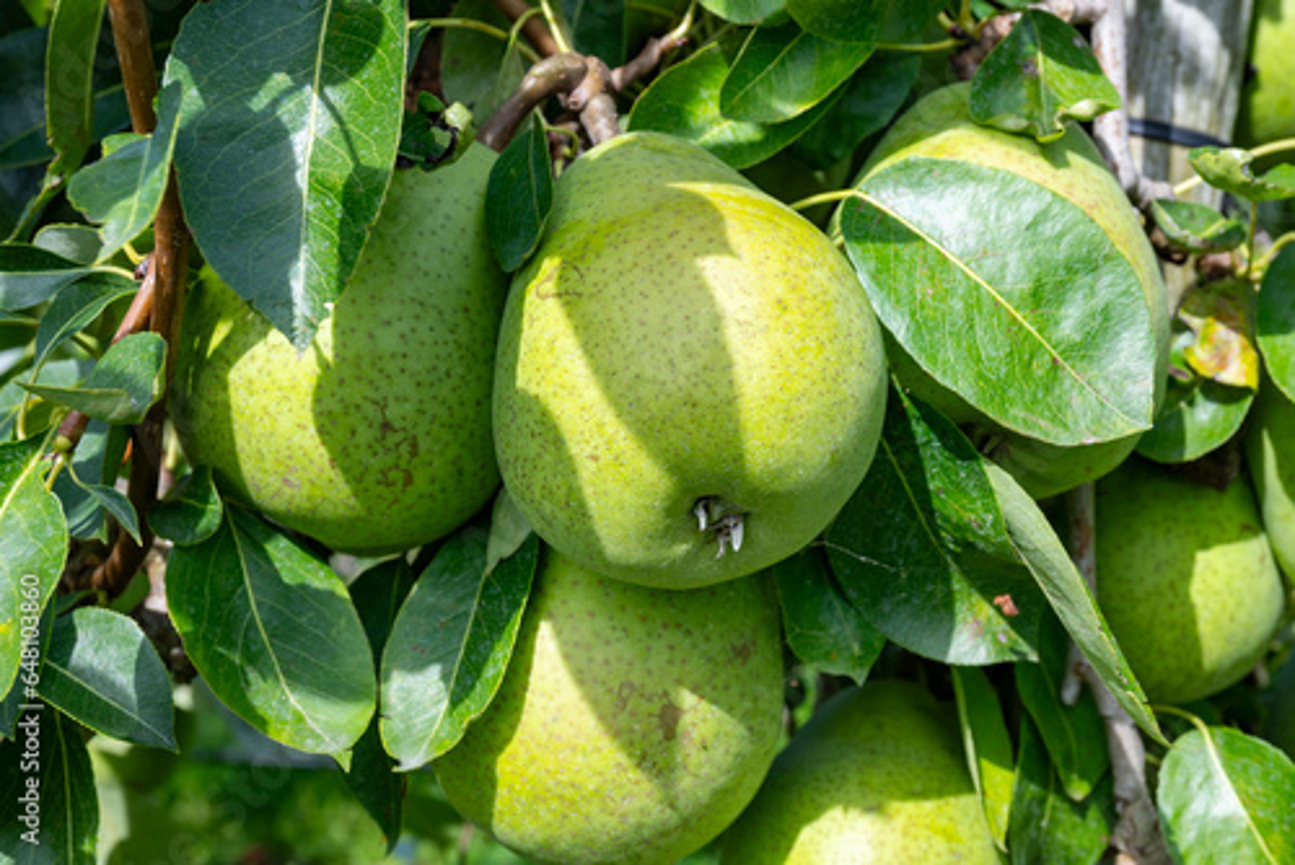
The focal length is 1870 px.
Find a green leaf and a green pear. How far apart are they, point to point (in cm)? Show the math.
Green leaf: pixel (1008, 299), depth ≈ 39.3 cm
Green pear: pixel (682, 371), depth ≈ 36.0 cm
Difference across the image ≈ 7.1 cm
Depth difference = 39.3 - 36.0 = 3.3 cm
Straight-line distance = sqrt(difference across the image^2 + depth difference^2) = sqrt(7.1^2 + 3.3^2) = 7.8 cm
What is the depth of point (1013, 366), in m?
0.390
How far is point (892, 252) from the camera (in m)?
0.404
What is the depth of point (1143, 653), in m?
0.489
